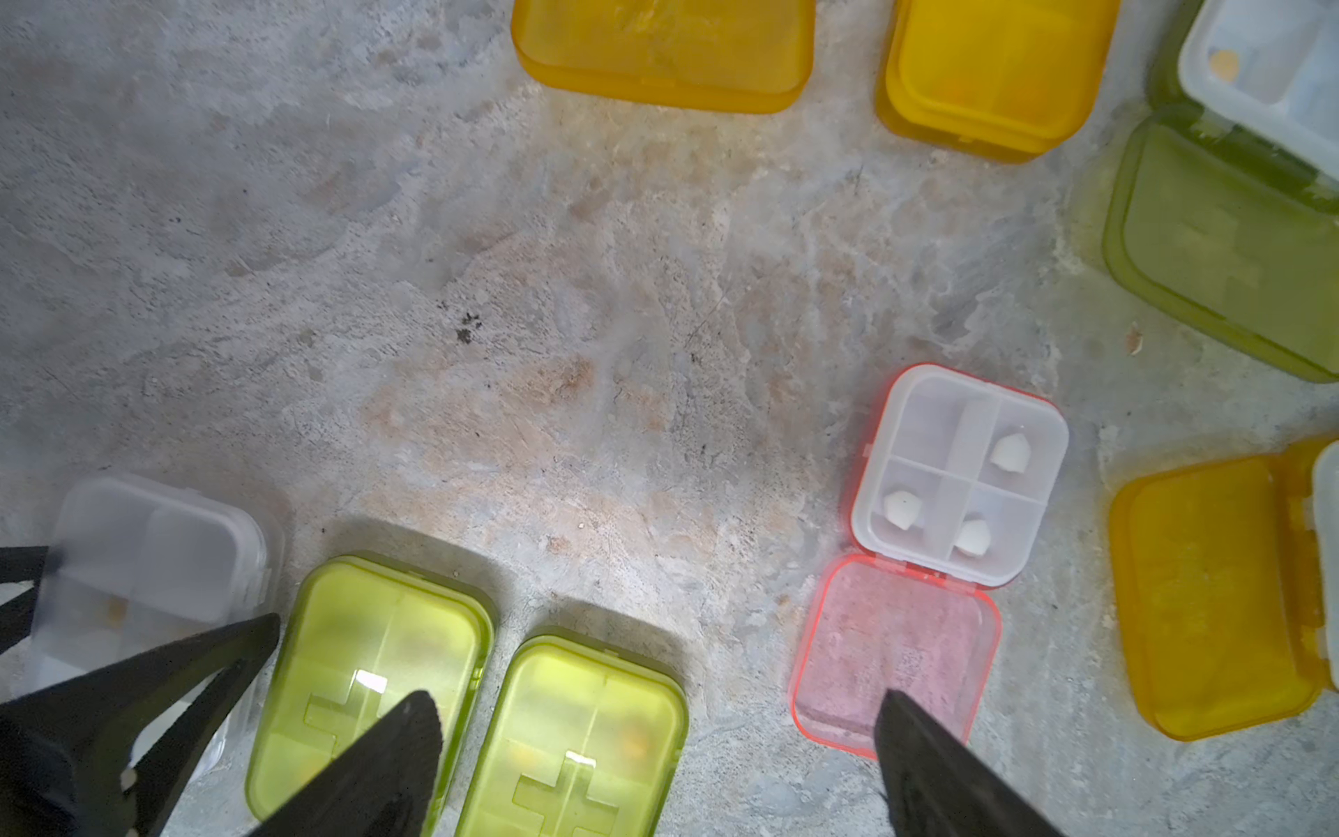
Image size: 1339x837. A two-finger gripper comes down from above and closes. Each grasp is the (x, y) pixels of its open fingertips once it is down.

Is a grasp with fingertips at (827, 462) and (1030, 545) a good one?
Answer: Yes

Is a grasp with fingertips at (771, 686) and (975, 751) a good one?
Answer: No

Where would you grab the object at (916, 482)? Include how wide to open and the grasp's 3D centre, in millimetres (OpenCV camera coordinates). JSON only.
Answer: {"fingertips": [[804, 537], [1018, 587]], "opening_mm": 90, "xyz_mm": [106, 45, 188]}

